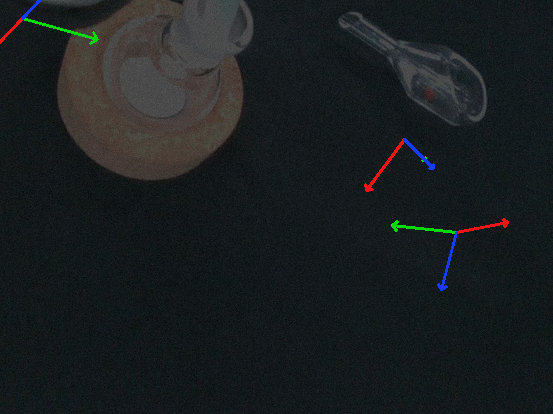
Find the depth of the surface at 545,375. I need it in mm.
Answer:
369 mm
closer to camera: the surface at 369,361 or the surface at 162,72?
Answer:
The surface at 162,72
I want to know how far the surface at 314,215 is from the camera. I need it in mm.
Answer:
321 mm
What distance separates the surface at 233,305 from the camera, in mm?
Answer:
292 mm
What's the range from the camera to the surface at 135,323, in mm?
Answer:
271 mm
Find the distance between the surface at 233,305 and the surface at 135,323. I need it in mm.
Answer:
47 mm
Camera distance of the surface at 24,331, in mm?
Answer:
252 mm
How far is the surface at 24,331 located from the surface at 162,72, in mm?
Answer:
121 mm
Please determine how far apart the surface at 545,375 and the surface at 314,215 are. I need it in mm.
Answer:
181 mm
